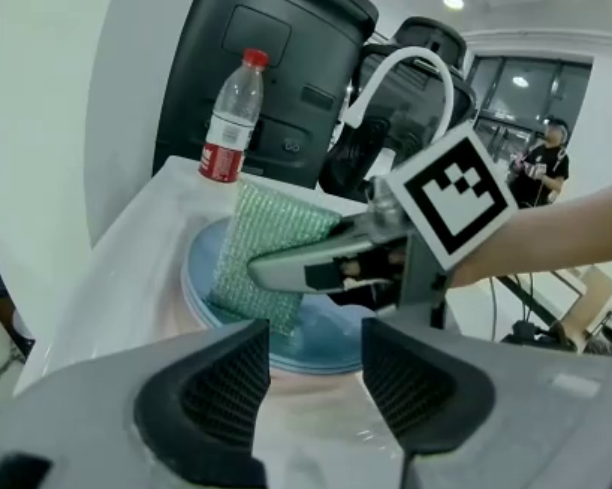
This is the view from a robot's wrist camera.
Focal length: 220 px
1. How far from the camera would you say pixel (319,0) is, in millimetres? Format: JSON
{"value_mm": 391}
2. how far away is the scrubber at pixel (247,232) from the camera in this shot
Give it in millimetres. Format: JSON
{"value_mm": 181}
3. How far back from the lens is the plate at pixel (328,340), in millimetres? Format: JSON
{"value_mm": 221}
